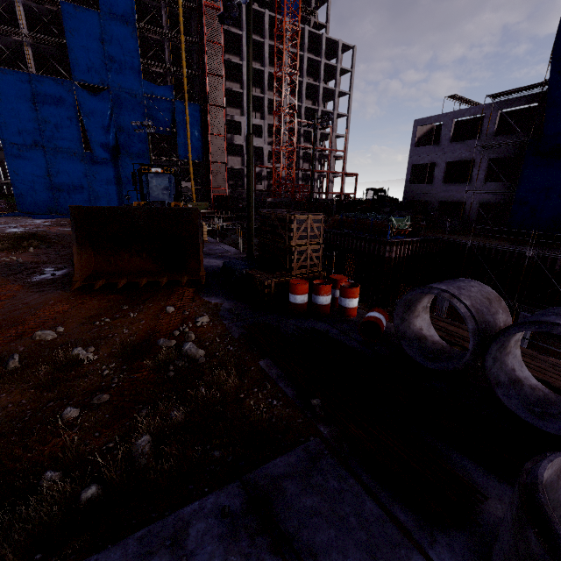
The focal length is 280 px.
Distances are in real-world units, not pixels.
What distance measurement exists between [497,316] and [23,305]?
11618 millimetres

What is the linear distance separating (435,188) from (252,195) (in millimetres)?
26488

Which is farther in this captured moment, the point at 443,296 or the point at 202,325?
the point at 202,325

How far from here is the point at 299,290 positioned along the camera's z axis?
7.87 m

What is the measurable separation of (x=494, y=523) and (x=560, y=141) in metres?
28.4

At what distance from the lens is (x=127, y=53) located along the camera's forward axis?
36594 millimetres

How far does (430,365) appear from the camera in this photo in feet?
18.1

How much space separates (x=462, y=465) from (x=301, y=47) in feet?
227

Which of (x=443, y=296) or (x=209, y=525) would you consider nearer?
(x=209, y=525)

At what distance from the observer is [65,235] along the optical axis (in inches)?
809

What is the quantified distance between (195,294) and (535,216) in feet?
90.6

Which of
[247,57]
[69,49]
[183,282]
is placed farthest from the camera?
[69,49]

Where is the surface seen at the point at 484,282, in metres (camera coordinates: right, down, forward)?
(17.21, 0.19, 23.69)

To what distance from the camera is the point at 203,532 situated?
9.30 feet

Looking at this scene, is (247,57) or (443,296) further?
(247,57)

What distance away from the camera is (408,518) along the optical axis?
3008mm

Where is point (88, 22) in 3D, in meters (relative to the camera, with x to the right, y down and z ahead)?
(-23.30, -31.26, 33.97)

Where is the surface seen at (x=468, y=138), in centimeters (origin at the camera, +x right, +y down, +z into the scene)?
(2087, -1572, 3114)

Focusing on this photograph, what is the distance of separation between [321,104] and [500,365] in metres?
61.8

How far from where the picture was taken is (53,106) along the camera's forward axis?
1351 inches

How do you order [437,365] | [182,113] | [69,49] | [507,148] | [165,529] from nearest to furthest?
[165,529] → [437,365] → [507,148] → [69,49] → [182,113]

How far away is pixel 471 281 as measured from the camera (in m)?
5.63

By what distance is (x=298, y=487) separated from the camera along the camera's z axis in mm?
3293
